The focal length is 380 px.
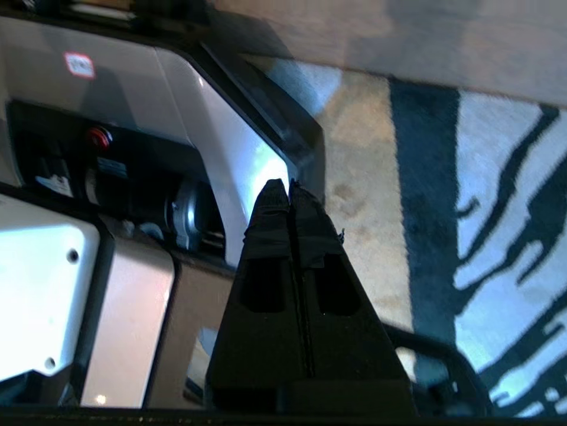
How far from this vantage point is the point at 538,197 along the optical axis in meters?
0.590

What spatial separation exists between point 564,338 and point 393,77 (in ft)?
1.820

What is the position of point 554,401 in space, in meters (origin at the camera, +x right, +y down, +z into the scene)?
(0.499, 0.349, 0.746)

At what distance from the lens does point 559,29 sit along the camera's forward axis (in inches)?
18.22

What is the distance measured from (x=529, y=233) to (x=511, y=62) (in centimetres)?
27.6

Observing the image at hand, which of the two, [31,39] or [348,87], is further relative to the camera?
[348,87]

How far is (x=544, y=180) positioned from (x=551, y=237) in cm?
10.7

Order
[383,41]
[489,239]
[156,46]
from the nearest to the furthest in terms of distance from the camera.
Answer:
[156,46], [383,41], [489,239]

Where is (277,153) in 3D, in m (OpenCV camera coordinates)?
(-0.007, -0.059, 0.382)

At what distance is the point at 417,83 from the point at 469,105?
7.6 cm

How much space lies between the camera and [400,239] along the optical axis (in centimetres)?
69.4

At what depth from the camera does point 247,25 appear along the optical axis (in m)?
0.542

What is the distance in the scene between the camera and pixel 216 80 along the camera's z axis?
1.189 ft

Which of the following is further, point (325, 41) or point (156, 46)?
point (325, 41)

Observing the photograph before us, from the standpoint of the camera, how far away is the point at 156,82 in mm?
366

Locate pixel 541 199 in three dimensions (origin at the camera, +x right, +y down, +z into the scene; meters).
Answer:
(0.377, -0.020, 0.591)

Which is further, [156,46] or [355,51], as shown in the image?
[355,51]

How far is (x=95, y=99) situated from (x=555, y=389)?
36.21 inches

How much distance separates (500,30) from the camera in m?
0.476

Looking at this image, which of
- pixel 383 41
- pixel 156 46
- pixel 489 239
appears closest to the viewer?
pixel 156 46

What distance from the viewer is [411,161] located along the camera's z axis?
0.605 meters

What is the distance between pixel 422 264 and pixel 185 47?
55.4 centimetres

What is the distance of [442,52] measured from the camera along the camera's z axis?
50.4 centimetres
